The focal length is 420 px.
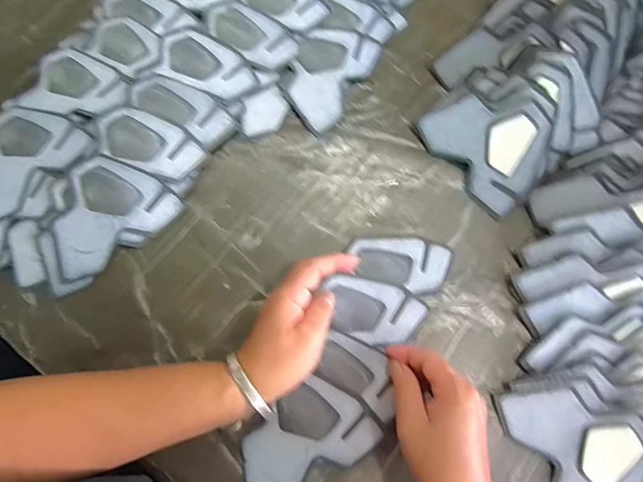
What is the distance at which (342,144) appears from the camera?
44.7cm

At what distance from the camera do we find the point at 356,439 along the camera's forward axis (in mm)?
363

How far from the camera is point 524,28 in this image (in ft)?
1.35

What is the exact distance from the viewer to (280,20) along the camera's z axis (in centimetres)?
46.7

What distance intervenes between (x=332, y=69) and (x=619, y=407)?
0.42 metres

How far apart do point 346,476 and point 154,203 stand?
30.6 cm

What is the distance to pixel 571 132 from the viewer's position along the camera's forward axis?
0.40 meters

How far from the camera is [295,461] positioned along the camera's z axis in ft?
1.19

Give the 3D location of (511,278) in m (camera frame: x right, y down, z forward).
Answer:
(0.184, 0.036, 0.408)

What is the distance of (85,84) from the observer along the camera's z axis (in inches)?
17.09

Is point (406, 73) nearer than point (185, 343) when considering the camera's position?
No

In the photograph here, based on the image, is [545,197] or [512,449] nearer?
[512,449]

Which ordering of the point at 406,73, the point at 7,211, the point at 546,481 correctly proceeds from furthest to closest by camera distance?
the point at 406,73 > the point at 7,211 > the point at 546,481

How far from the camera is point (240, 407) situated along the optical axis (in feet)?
1.02

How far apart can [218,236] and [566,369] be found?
34.3 cm

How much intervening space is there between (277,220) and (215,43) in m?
0.21

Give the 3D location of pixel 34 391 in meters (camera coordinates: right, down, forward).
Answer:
(-0.196, 0.103, 0.289)

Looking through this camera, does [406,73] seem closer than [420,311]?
No

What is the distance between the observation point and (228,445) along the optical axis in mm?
366

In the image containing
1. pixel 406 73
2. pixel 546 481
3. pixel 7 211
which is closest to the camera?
pixel 546 481

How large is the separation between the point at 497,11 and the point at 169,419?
0.50m

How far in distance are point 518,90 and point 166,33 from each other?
0.37 m

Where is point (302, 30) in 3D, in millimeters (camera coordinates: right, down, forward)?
(-22, -233, 466)
